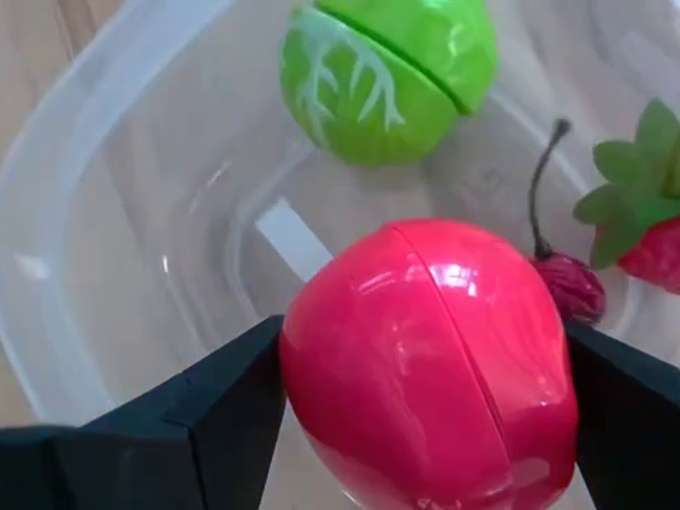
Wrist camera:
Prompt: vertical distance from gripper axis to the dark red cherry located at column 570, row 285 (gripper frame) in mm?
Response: up 7

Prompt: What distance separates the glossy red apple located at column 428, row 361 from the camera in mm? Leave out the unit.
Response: 71

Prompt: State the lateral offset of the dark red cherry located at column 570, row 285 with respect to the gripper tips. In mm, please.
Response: right 39

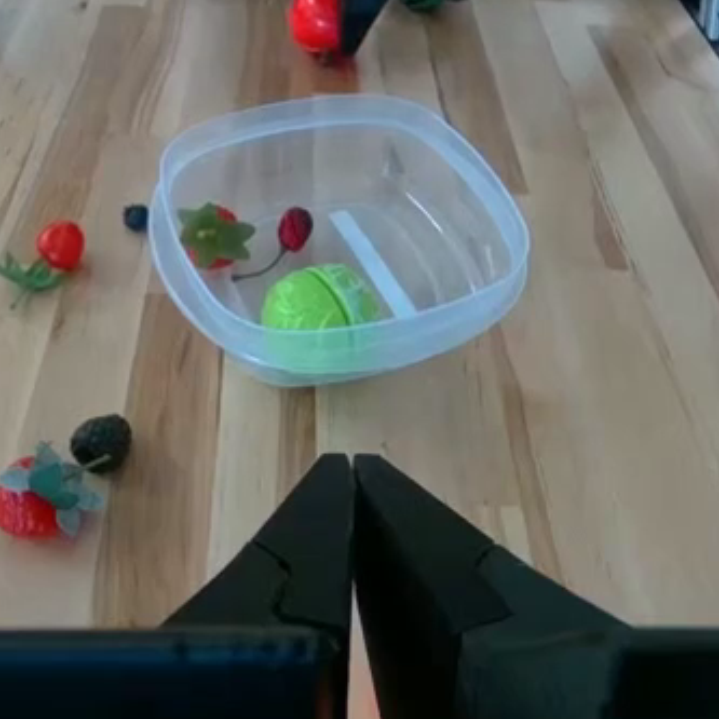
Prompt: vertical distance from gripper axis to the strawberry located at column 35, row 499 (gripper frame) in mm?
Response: down 86

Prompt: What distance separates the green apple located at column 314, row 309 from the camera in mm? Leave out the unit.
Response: 300

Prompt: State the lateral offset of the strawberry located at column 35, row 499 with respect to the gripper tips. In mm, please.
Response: left 114

